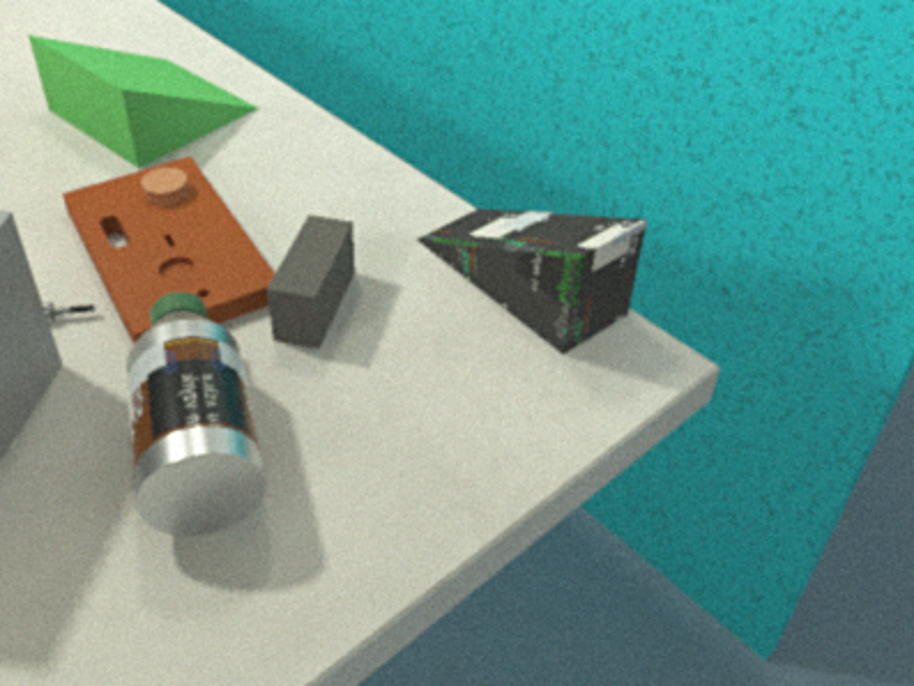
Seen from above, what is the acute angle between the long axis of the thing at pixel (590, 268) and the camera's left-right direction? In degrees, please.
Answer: 50
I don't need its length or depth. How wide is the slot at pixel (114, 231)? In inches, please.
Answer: 0.5
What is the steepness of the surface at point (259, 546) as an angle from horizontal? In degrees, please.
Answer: 0
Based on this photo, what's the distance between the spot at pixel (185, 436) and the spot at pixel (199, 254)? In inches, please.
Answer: 7.2
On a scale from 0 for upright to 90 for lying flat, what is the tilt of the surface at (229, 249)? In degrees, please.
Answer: 90
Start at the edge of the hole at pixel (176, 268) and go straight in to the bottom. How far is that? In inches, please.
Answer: 0.2
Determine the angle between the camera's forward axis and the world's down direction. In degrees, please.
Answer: 45
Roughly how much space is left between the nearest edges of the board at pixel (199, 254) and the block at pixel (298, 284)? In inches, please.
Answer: 0.2
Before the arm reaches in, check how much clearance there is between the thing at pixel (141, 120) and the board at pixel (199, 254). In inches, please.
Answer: 1.0
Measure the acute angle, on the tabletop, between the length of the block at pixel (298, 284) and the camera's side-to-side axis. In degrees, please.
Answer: 78
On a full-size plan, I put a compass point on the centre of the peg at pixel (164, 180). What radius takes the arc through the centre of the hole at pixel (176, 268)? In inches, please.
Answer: 3.1
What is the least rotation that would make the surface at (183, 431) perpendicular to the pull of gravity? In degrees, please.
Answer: 6
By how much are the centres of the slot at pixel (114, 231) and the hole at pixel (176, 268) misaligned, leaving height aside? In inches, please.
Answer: 2.3
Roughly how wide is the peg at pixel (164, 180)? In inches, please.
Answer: 1.1
